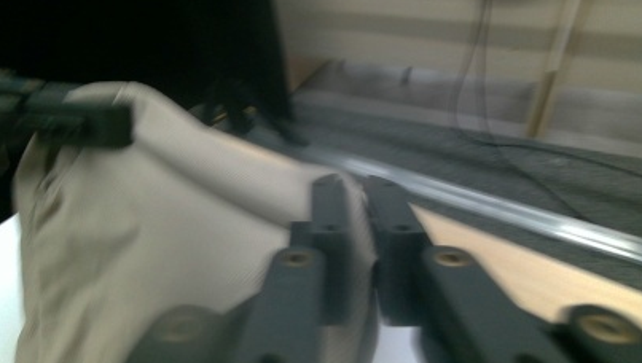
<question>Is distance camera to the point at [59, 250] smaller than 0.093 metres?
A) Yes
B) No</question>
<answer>B</answer>
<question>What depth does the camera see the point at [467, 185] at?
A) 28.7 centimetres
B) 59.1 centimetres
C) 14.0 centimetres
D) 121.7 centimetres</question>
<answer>D</answer>
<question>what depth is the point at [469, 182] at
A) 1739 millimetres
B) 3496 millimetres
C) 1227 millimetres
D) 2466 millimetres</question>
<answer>C</answer>
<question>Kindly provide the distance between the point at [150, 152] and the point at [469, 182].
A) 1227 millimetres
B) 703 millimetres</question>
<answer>A</answer>
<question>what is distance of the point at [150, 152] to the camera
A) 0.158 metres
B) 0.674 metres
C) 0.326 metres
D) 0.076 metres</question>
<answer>A</answer>
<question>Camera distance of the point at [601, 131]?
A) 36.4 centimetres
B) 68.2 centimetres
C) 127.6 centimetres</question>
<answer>C</answer>
